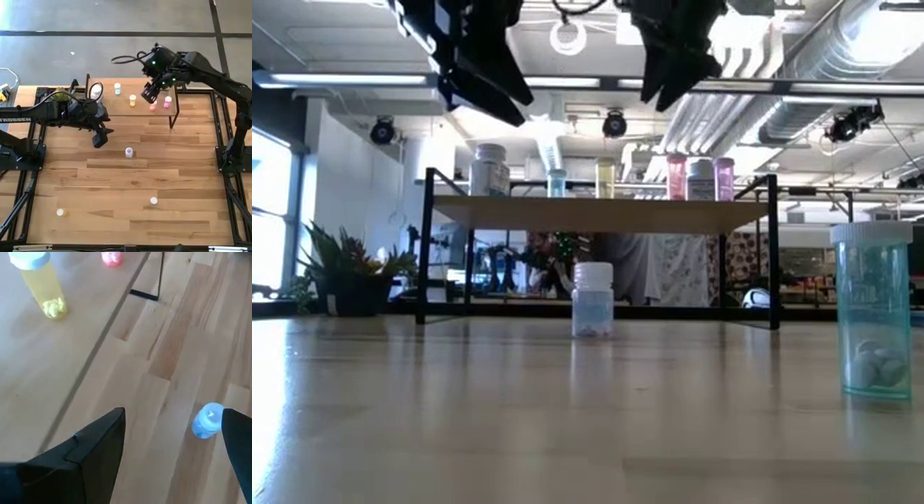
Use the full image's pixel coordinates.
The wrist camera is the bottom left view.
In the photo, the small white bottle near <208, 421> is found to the right of the gripper.
